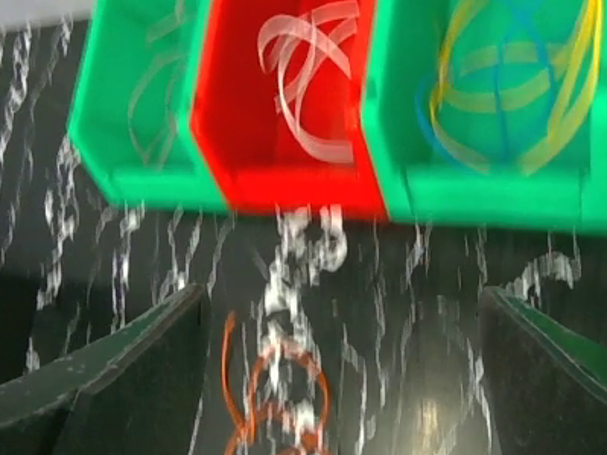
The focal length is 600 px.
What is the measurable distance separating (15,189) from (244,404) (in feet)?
1.150

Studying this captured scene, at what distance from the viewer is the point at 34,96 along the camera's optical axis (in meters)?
0.620

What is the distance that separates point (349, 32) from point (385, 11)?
9.9 centimetres

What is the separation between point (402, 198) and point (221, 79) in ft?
0.477

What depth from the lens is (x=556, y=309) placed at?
309 millimetres

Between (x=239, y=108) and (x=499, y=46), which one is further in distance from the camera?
(x=239, y=108)

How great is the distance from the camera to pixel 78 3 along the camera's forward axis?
0.571 meters

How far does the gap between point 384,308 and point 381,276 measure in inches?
0.79

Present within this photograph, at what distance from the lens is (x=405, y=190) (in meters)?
0.322

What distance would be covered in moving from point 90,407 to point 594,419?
0.069 meters

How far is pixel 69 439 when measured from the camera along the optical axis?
7.7cm

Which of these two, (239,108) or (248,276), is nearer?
(239,108)

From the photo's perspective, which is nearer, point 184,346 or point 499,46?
point 184,346

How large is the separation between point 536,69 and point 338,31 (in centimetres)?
14.4

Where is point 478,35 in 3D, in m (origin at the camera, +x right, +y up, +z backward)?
(0.108, 0.118, -0.358)

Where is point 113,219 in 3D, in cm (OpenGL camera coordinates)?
(-16.0, 0.7, -51.8)

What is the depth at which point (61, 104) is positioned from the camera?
1.940 feet

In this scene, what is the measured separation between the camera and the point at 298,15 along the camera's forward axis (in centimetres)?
43.5

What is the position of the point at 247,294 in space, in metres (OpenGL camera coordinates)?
(-0.039, -0.047, -0.425)

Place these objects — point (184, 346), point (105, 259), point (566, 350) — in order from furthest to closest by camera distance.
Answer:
point (105, 259), point (184, 346), point (566, 350)

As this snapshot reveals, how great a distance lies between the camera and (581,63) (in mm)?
267

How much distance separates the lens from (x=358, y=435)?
0.359 meters

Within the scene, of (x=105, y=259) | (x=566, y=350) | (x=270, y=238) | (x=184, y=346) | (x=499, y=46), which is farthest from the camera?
(x=105, y=259)
